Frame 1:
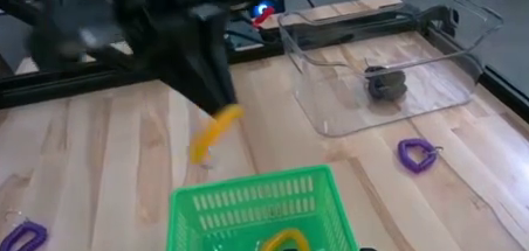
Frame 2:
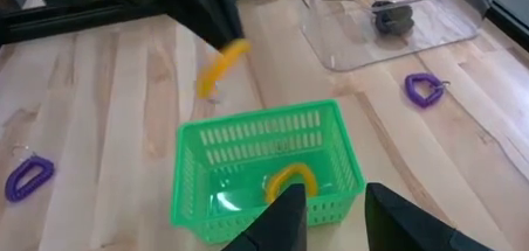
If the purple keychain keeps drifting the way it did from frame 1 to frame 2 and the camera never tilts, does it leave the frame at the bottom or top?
top

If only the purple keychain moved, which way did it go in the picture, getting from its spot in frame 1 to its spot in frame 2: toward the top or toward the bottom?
toward the top

